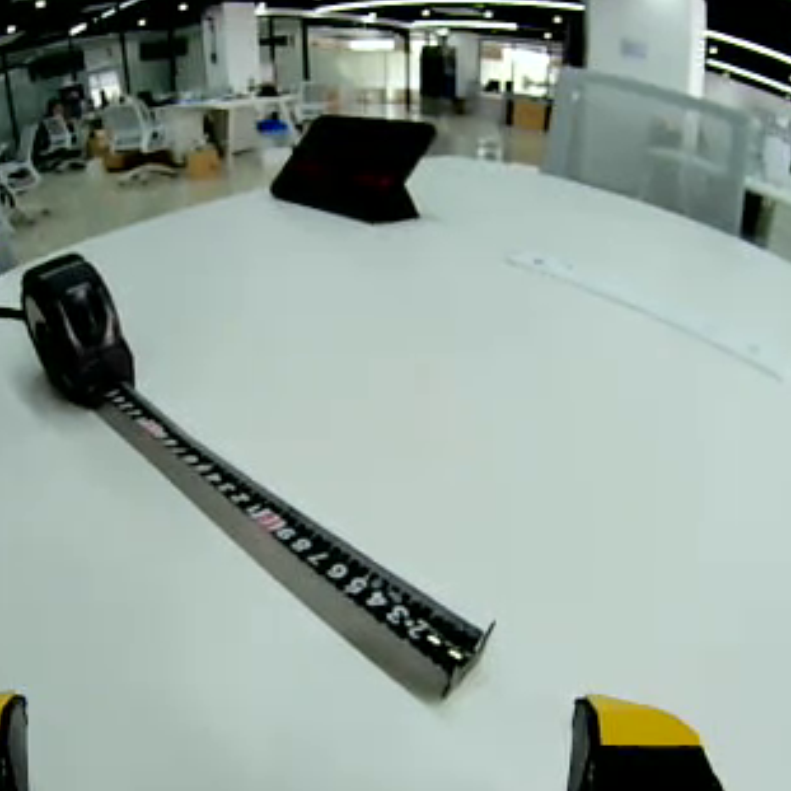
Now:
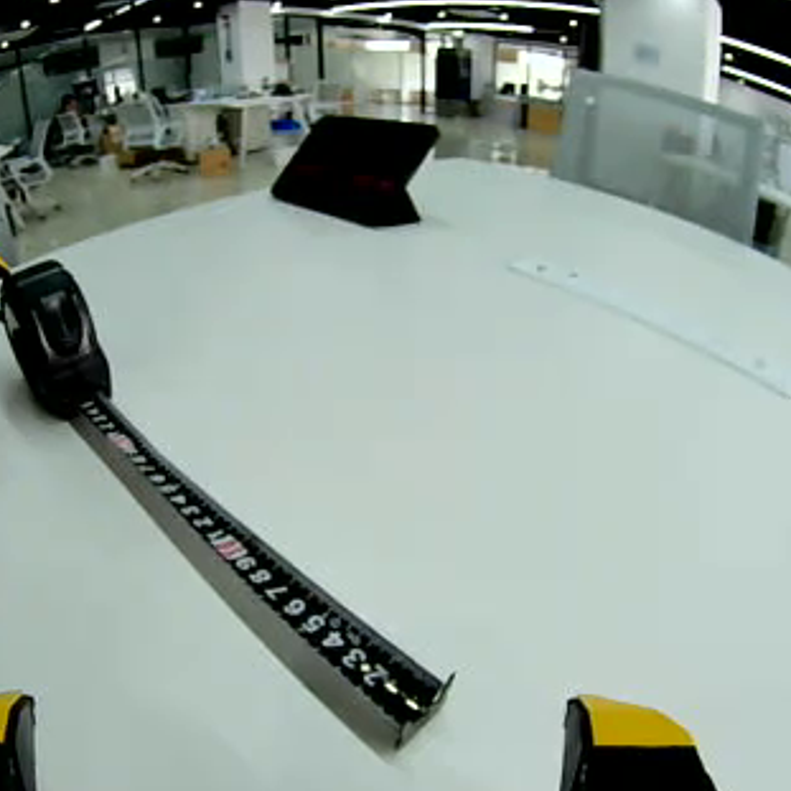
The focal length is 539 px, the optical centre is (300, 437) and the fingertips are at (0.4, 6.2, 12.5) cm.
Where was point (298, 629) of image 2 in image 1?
[343, 592]
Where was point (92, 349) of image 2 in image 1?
[116, 340]
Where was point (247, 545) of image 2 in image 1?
[286, 517]
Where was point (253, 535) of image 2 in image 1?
[290, 508]
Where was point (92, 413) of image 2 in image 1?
[118, 401]
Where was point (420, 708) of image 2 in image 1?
[464, 658]
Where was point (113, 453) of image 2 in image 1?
[143, 438]
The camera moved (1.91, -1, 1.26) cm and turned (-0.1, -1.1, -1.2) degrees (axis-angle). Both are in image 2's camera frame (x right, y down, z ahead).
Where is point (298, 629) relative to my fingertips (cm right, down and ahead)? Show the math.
In image 1: (343, 592)
Lens distortion: small
With the camera's turn undone = (343, 592) rotated by (0.1, 1.1, 1.2) degrees = (350, 592)
Shift in x = 350 - 298 = 52 px
Pixels from centre = 350 - 300 = 50 px
Depth = (focal length * move right - pixels from centre * move ahead) / shift = (539 * 1.91 - 50 * 1.26) / 52 = (1029.49 - 63) / 52 = 966.49 / 52 = 18.6 cm
Right of the camera ~ 0.0 cm
Down from the camera ~ 6.9 cm
Offset = (right, down, depth) - fingertips = (0.0, 6.9, 18.6) - (0.4, 6.2, 12.5) = (-0.4, 0.7, 6.1) cm
Would the fingertips close on that exact spot? no
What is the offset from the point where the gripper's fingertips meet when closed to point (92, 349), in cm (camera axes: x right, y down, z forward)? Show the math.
In image 1: (116, 340)
Lens distortion: too large to triangulate
Depth by eye ~ 30.1 cm
Right of the camera ~ -12.3 cm
Down from the camera ~ -5.2 cm
Offset = (right, down, depth) - fingertips = (-12.3, -5.2, 30.1) - (0.4, 6.2, 12.5) = (-12.7, -11.4, 17.6) cm
Would the fingertips close on that exact spot? no
